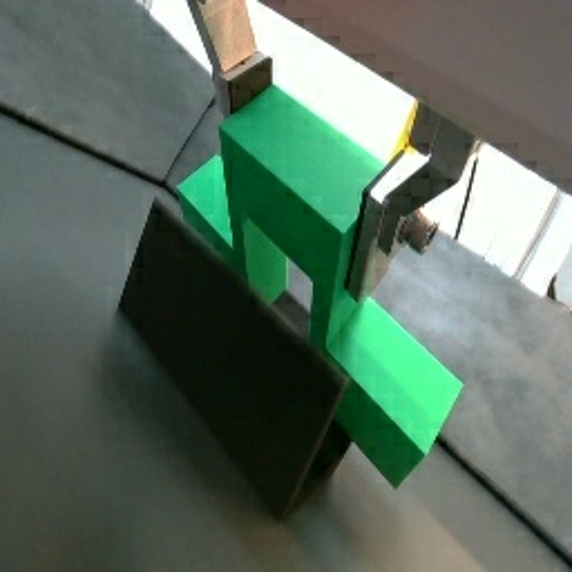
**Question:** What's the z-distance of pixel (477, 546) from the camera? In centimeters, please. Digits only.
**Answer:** 20.7

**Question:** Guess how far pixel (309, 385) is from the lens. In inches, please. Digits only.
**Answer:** 5.1

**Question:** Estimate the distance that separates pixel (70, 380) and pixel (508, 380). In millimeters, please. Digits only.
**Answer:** 368

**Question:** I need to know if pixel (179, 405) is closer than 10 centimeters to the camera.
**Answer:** No.

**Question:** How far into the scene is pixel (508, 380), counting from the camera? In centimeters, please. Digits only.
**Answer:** 33.7

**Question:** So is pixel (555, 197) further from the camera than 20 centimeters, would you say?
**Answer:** Yes.

